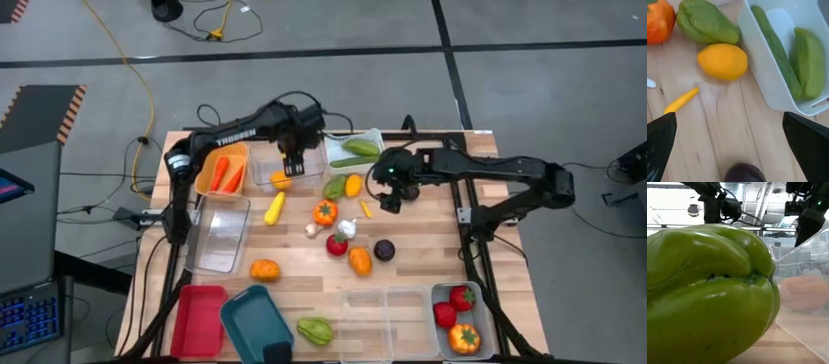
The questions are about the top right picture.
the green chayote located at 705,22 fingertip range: 16.7cm.
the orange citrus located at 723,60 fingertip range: 14.3cm.
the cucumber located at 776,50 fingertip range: 19.2cm.
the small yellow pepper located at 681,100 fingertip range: 15.8cm.
